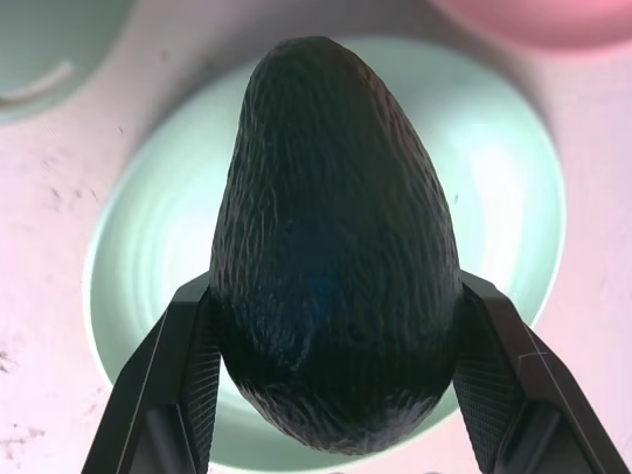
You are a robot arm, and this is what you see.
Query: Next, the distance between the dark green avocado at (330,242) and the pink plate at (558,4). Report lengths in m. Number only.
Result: 0.134
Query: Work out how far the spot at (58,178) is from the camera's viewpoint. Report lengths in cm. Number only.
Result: 14.9
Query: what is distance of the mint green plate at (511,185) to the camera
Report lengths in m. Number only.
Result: 0.182
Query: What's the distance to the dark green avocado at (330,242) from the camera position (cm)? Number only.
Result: 8.5
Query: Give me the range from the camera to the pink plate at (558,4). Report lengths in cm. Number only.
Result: 15.9
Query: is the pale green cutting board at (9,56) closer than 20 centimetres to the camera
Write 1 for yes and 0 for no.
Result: 1
